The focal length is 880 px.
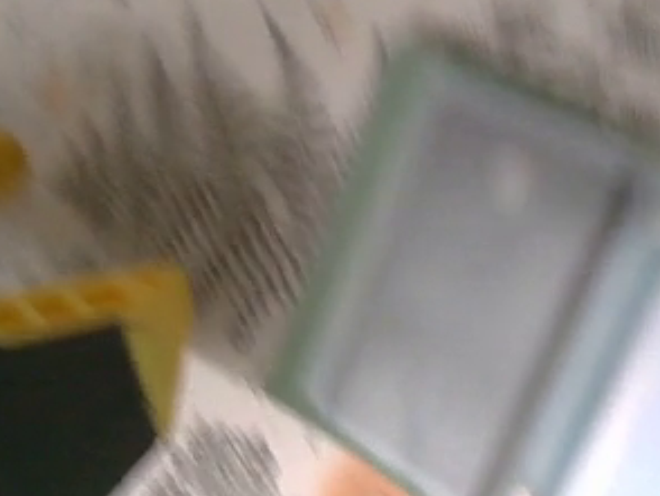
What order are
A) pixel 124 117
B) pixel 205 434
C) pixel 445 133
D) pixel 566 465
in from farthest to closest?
1. pixel 124 117
2. pixel 205 434
3. pixel 445 133
4. pixel 566 465

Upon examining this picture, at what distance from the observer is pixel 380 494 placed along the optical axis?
9.05 inches

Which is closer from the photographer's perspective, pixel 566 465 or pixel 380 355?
pixel 566 465

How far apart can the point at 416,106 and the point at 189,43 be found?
8.7cm

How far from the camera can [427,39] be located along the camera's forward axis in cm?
22.4

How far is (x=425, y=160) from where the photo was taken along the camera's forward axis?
0.224m

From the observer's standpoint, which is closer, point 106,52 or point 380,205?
point 380,205

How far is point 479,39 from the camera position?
0.214m

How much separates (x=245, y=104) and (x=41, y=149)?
0.324ft

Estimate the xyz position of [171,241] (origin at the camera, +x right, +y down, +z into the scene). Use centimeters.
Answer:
(-4.9, -0.2, 28.0)

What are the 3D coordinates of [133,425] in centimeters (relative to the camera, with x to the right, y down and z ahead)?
(-4.3, 3.9, 19.7)

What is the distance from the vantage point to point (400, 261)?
227mm

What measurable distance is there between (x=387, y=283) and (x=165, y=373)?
62mm

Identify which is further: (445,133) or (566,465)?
(445,133)

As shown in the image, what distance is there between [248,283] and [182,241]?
0.030 metres

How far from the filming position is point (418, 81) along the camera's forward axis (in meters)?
0.225

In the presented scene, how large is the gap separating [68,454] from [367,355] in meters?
0.080

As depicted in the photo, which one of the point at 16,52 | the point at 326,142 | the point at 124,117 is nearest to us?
the point at 326,142

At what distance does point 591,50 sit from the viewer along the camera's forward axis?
196mm

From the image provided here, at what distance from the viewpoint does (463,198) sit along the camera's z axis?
216 mm

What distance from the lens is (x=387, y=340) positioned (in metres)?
0.229

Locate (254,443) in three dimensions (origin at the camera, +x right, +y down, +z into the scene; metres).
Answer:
(-0.021, 0.057, 0.258)

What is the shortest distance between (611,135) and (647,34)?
23 mm
